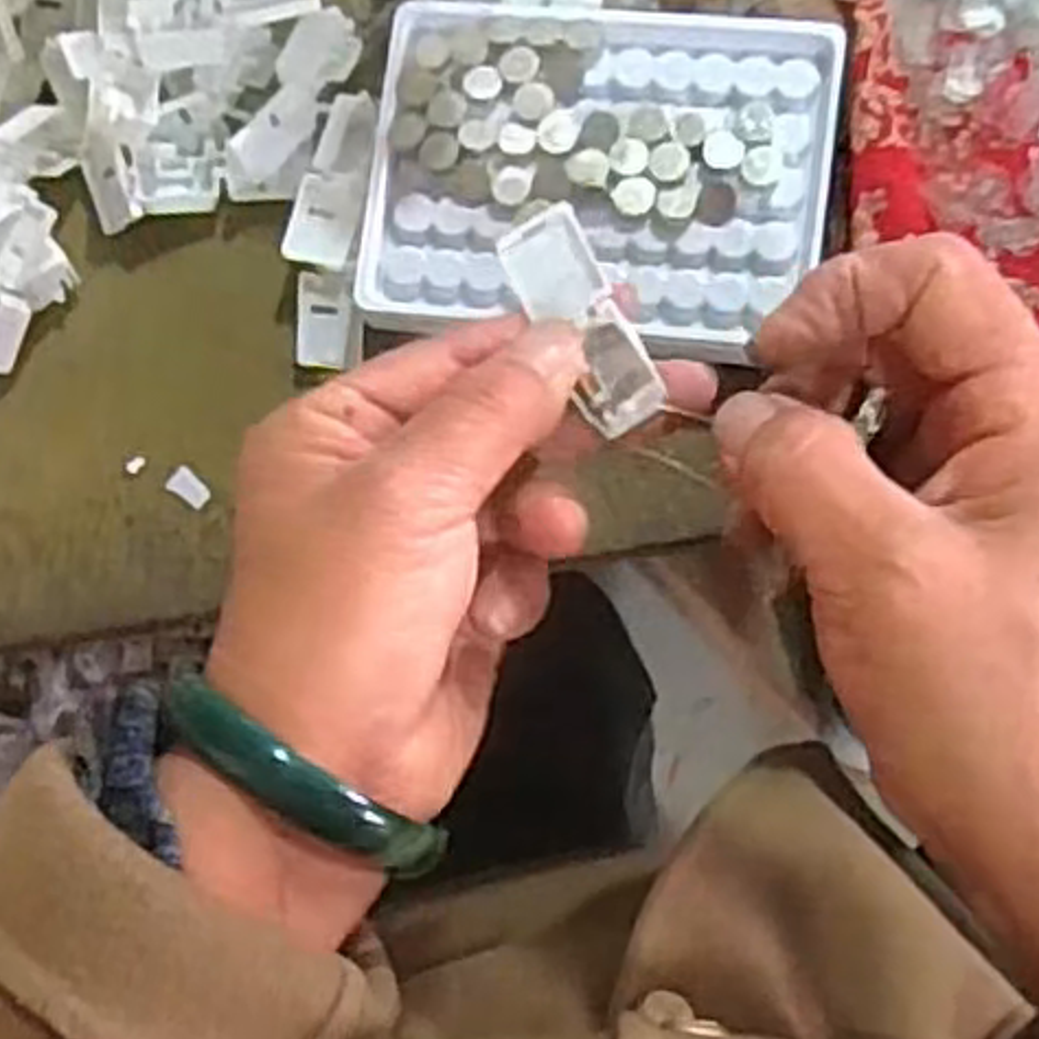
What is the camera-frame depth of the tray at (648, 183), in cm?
37.6
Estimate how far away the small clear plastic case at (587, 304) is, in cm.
29.7
